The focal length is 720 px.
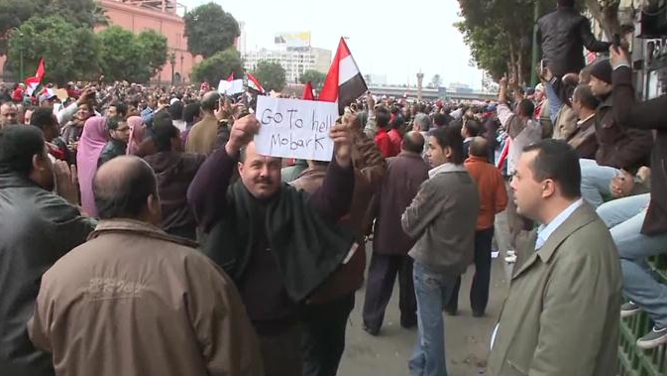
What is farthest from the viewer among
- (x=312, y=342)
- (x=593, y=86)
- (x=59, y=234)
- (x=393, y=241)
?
(x=393, y=241)

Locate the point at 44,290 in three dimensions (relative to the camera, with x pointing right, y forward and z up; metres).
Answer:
(-1.03, 2.54, -0.36)

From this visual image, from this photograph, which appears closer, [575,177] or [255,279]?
[575,177]

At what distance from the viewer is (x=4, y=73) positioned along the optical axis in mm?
58131

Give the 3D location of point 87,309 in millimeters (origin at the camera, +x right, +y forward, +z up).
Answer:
(-836, 2441, -411)

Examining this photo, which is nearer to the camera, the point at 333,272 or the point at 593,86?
the point at 333,272

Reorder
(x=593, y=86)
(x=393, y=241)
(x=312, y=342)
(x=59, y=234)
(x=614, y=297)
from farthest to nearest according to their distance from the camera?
(x=393, y=241), (x=593, y=86), (x=312, y=342), (x=59, y=234), (x=614, y=297)

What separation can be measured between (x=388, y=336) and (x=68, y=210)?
13.0ft

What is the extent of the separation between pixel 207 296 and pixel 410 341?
435cm

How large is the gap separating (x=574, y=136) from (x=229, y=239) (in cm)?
346

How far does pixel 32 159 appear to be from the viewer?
336 centimetres

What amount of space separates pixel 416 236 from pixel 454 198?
400mm

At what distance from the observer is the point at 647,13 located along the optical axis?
18279 millimetres

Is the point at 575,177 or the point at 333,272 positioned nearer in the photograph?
the point at 575,177

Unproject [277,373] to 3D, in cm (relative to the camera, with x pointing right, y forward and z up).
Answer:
(-27, 348, -90)

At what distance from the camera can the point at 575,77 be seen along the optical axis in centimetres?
642

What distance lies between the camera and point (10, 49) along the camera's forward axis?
51049mm

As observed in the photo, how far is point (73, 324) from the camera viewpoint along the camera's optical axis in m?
2.47

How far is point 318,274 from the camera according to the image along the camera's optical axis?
3.36 meters

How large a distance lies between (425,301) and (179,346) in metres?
2.95

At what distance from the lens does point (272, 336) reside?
3.48 m

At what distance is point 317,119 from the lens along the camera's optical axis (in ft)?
11.8

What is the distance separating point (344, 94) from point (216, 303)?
2152mm
